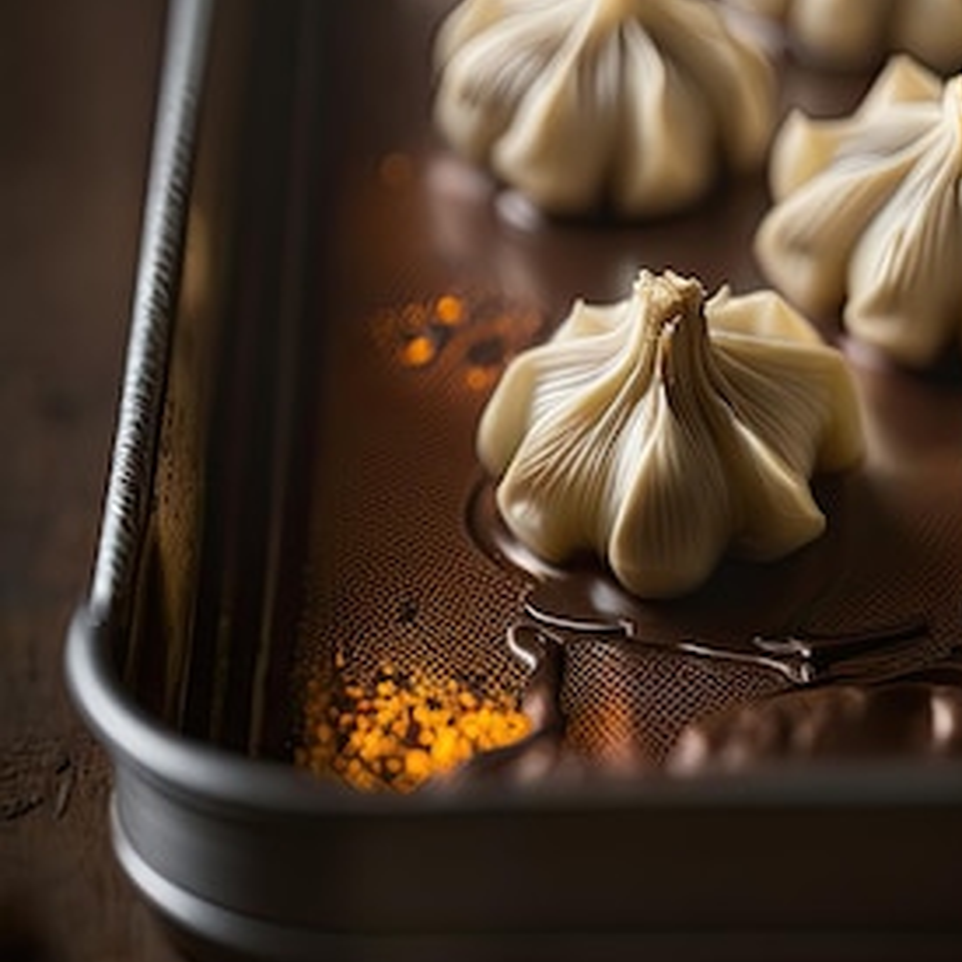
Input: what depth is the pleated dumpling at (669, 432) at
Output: Around 588 mm.
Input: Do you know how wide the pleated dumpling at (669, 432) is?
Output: Around 48 mm.
